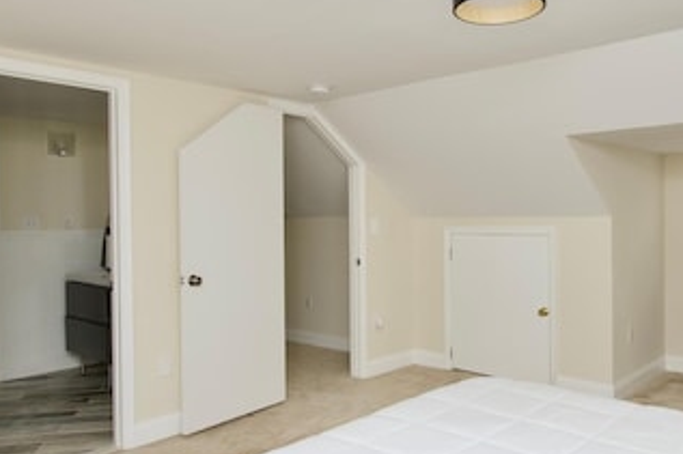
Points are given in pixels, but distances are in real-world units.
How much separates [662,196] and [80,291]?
4.79 meters

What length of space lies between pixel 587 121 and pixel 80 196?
4.27m

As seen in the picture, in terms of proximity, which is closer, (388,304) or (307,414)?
(307,414)

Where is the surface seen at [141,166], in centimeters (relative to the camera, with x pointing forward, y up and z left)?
(381, 36, 117)

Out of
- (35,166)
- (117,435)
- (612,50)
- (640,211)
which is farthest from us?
(35,166)

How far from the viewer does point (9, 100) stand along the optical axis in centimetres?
456

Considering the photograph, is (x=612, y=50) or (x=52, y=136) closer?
(x=612, y=50)

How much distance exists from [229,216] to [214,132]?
0.54m

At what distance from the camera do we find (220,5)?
8.45 ft

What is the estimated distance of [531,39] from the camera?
2989 millimetres

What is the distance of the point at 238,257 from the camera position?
13.7 ft

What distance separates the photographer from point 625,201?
14.4 ft

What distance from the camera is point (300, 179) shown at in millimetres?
5902

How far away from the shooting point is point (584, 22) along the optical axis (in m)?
2.72

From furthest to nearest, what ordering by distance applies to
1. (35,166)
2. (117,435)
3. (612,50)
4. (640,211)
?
(35,166) > (640,211) > (117,435) > (612,50)

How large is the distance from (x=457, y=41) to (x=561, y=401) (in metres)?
1.75

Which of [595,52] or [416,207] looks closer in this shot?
[595,52]

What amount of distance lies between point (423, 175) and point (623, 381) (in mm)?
2119

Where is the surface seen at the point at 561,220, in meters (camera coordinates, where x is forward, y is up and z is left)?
(4.50, 0.05, -1.64)

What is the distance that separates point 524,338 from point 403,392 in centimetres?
102

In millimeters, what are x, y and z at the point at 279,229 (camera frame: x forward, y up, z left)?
(4382, -8, 417)

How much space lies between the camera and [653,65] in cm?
302

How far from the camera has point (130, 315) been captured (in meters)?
3.78
